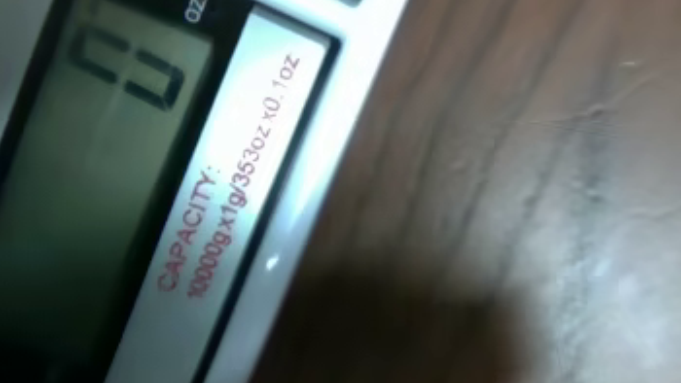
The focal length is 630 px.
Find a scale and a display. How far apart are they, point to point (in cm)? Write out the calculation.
Scale: at (69, 49), depth ≈ 8.8 cm
Display: at (51, 282), depth ≈ 9.2 cm
Gap across the image ≈ 3.3 cm
Depth gap = 9.2 − 8.8 = 0.4 cm
Distance = √(gap across the image² + depth gap²) = √(3.3² + 0.4²) = 3.3 cm
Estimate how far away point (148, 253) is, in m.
0.095
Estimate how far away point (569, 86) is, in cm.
11.7
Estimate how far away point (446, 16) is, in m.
0.113
